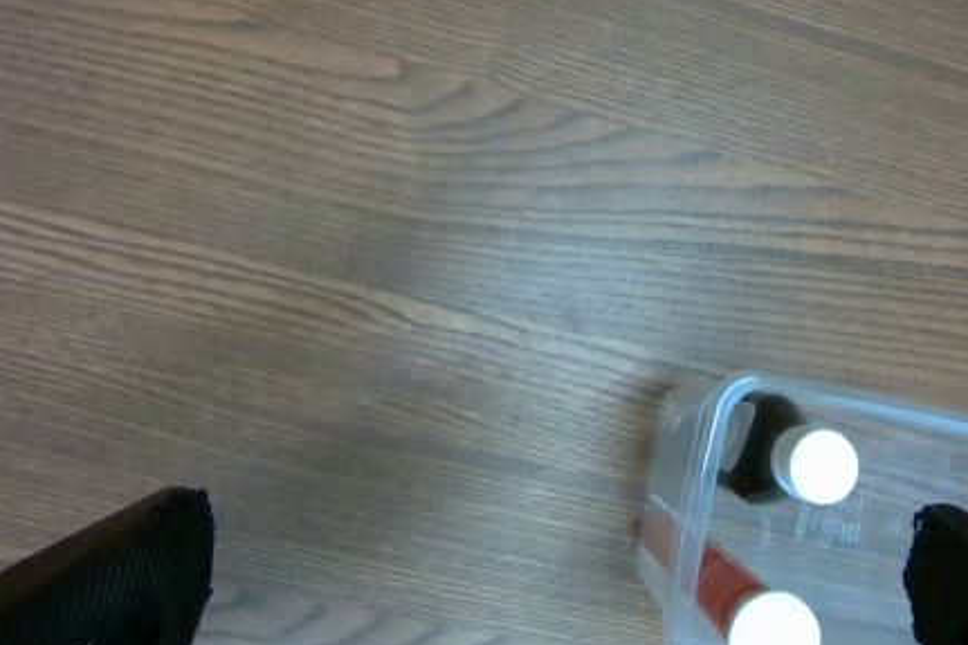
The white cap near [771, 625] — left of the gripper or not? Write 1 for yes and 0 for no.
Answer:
0
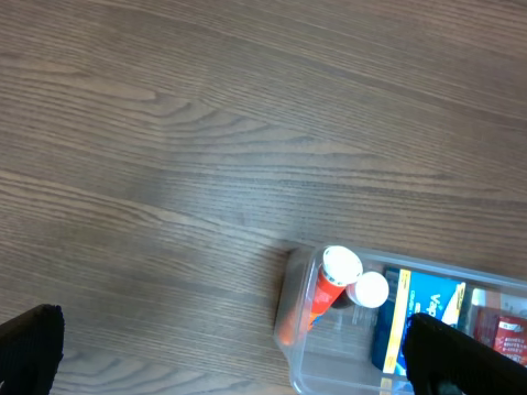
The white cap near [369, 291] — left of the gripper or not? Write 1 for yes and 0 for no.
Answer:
0
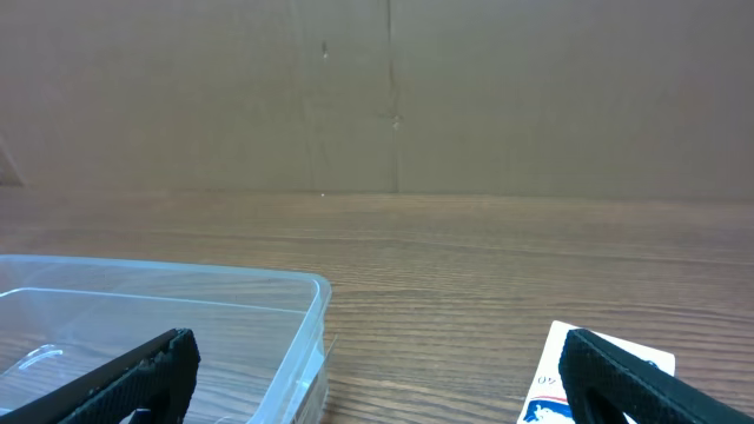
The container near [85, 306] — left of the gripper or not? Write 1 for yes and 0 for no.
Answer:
1
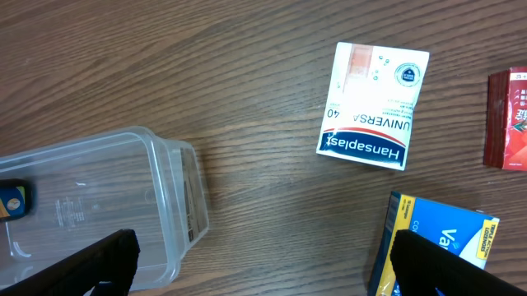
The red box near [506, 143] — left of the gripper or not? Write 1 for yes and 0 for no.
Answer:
0
